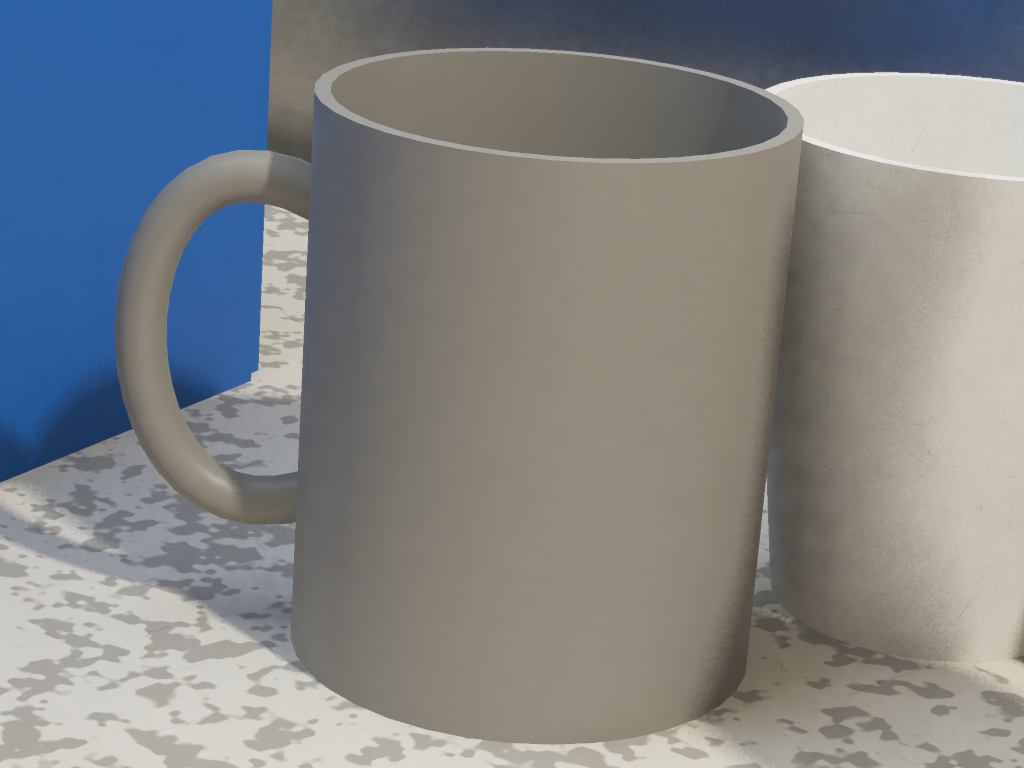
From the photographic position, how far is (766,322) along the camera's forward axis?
0.484m

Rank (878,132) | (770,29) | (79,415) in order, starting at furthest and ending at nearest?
(770,29) → (79,415) → (878,132)

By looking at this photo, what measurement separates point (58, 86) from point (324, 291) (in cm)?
12.2

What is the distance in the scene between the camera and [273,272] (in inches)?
29.70

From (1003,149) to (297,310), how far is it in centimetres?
22.7

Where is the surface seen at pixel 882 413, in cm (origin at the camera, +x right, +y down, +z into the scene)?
(7.2, 0.6, 51.3)

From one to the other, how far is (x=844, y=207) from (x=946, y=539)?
70 mm

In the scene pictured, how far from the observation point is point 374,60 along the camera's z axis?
515mm

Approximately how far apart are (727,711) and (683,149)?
0.113m

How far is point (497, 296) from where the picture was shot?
45.8cm

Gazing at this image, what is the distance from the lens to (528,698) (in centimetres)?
48.2

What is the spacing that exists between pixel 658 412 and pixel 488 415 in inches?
1.20

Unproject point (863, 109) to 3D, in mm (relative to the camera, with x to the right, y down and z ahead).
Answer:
(75, -59, 566)

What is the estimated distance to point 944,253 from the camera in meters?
0.494

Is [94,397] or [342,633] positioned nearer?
[342,633]

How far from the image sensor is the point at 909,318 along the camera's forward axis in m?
0.502

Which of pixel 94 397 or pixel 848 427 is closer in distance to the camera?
pixel 848 427

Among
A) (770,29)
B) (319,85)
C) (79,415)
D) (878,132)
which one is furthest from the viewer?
(770,29)

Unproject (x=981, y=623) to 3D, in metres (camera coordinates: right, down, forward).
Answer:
(0.094, 0.048, 0.529)

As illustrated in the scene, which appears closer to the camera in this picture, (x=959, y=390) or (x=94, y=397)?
(x=959, y=390)

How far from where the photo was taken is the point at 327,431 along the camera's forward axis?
1.604 ft

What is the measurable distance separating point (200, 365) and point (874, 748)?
8.70 inches

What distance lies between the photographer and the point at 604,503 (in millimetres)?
471
